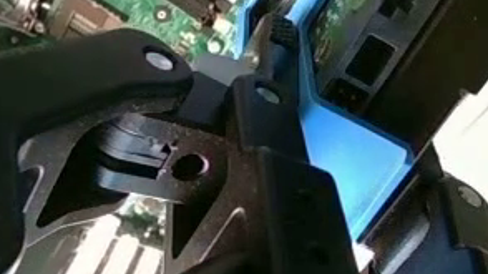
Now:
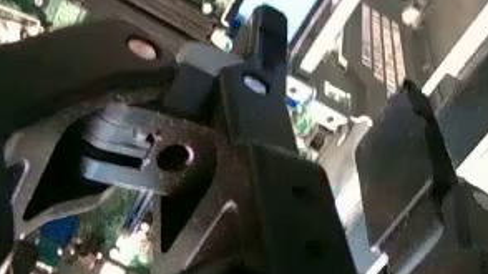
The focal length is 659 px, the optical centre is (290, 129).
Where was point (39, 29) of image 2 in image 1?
out of view
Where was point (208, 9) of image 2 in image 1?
out of view
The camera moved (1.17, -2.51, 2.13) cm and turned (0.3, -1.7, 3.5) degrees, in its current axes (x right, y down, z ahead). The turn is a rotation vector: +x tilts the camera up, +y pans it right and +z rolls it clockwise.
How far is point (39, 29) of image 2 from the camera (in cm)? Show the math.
Same point in image 1: out of view, so can't triangulate
Estimated depth ≈ 39.8 cm
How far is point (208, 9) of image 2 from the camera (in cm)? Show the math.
Same point in image 1: out of view, so can't triangulate
Estimated depth ≈ 37.2 cm
